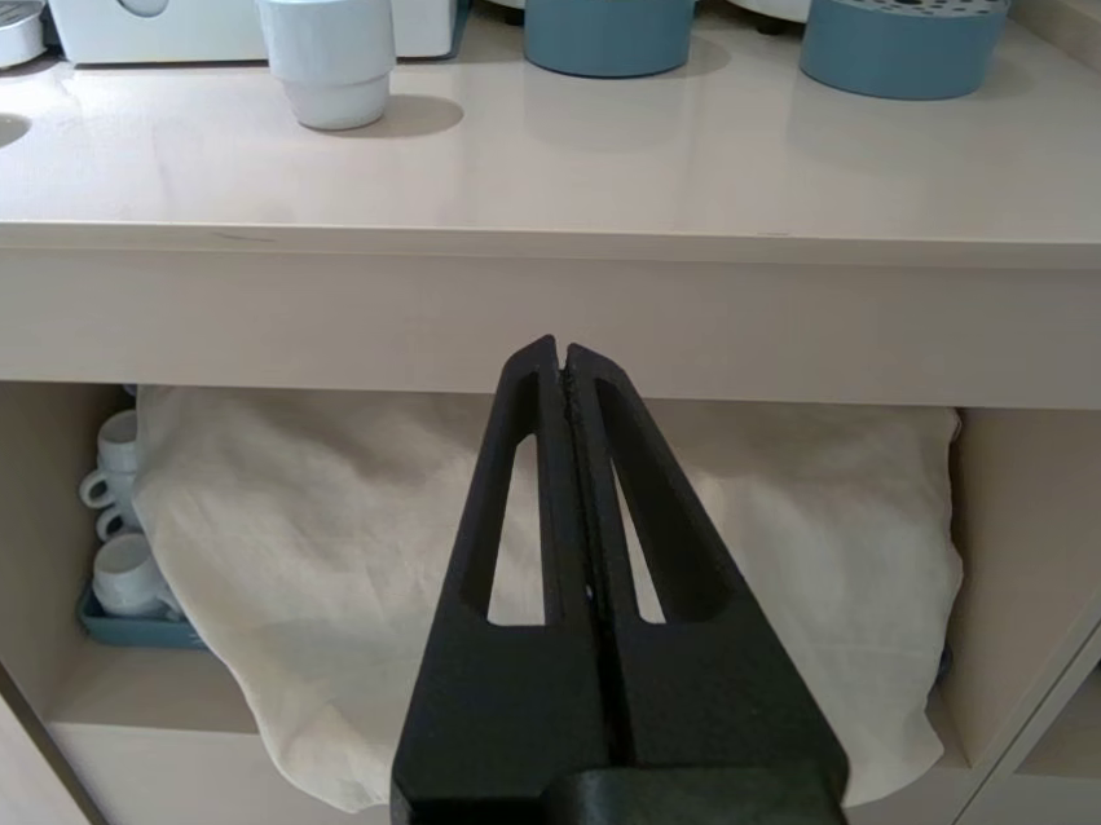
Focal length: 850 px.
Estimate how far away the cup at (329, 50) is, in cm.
47.9
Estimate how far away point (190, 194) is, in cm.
43.5
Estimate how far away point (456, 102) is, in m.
0.538
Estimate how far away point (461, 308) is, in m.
0.431
